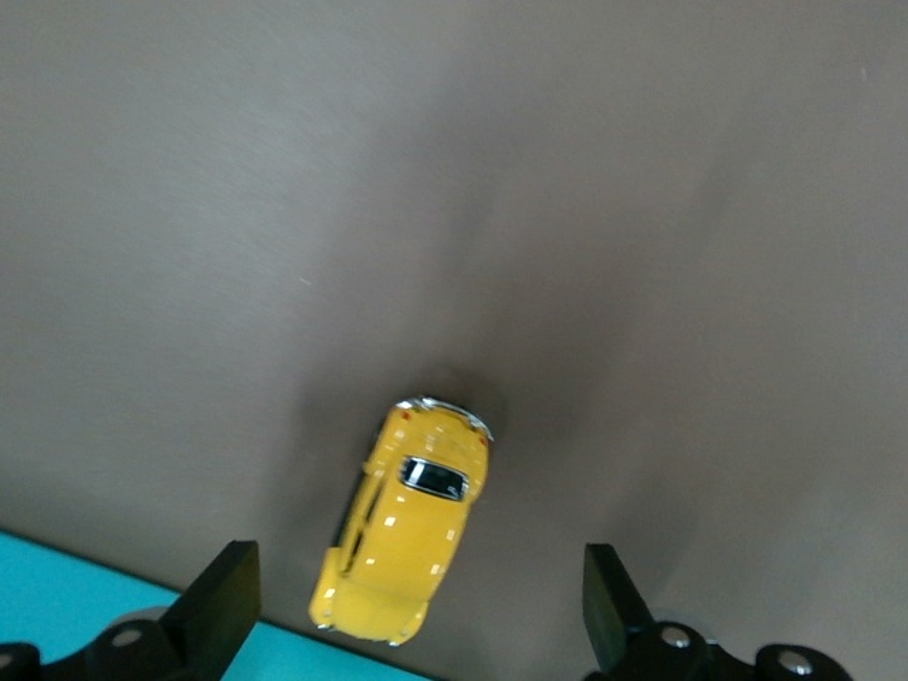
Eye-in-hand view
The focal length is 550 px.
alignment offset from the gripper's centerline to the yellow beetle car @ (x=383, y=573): Left: 0.7 inches / down: 1.0 inches
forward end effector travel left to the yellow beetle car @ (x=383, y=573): 1.5 inches
